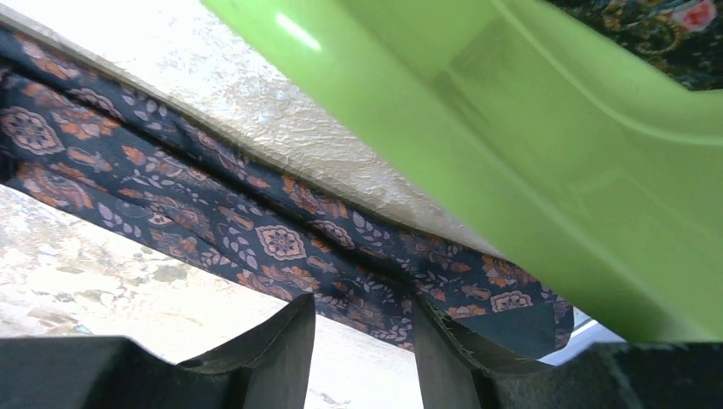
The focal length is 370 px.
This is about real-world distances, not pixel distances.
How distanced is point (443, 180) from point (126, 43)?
107 millimetres

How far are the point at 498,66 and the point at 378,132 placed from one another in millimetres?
58

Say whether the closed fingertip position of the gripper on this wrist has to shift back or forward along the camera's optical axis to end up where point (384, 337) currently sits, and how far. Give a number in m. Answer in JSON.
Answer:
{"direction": "forward", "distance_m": 0.034}

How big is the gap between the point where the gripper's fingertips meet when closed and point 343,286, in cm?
1.2

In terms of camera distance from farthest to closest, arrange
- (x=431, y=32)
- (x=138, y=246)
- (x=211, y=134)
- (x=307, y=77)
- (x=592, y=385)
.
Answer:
(x=138, y=246) > (x=211, y=134) > (x=431, y=32) > (x=307, y=77) > (x=592, y=385)

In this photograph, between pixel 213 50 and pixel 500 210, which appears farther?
pixel 213 50

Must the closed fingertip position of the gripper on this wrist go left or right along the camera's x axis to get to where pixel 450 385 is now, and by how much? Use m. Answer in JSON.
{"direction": "right", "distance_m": 0.020}

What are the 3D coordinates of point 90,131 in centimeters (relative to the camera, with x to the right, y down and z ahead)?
(-9.1, -2.5, 12.0)

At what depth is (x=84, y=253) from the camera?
17.2cm

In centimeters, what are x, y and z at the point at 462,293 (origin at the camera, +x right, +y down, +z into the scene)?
(4.0, 3.6, 15.7)

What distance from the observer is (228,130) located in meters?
0.127

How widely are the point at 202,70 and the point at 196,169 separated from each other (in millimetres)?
34

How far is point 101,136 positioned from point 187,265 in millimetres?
71

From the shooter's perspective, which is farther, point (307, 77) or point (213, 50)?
point (213, 50)

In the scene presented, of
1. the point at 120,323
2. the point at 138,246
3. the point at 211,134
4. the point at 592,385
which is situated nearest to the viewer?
the point at 592,385

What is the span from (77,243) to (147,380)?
168 millimetres

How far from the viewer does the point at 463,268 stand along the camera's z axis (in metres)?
0.150

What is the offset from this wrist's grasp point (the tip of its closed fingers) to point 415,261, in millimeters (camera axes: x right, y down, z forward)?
(21, -15, 3)

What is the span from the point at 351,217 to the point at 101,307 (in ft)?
0.513

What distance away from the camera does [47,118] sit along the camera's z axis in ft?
0.390

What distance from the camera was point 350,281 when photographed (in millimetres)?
152

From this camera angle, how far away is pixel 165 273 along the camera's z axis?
0.176 m

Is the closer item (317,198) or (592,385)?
(592,385)

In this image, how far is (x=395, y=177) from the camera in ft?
0.436

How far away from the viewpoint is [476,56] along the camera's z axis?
0.104 meters

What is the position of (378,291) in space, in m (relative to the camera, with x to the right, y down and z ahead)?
(0.004, 0.035, 0.155)

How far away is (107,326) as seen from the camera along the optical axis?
0.209 m
